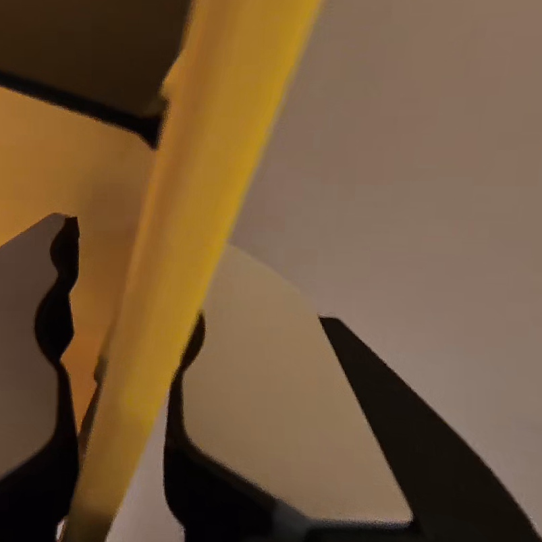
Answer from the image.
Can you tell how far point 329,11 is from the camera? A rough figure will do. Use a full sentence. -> The camera is separated from point 329,11 by 12 centimetres.
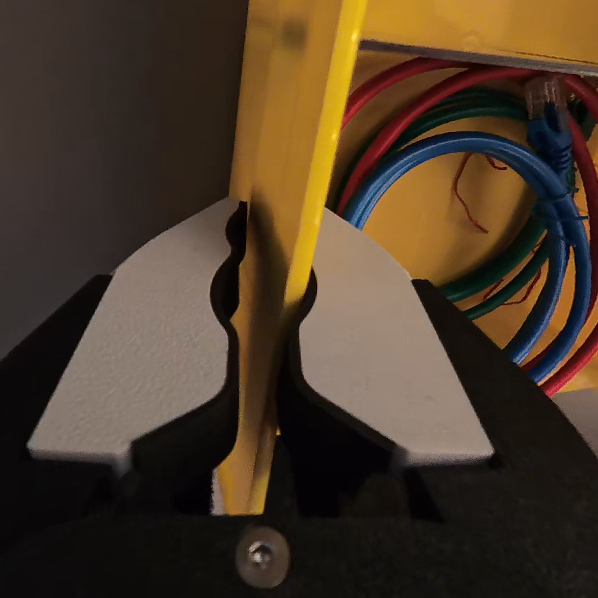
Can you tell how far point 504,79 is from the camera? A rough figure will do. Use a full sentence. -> The camera is separated from point 504,79 by 18 centimetres.
